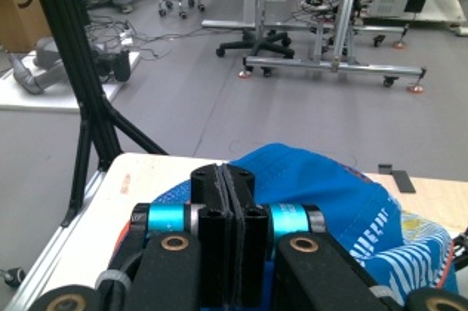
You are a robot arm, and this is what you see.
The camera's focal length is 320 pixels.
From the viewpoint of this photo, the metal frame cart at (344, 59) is 185.2 cm away.
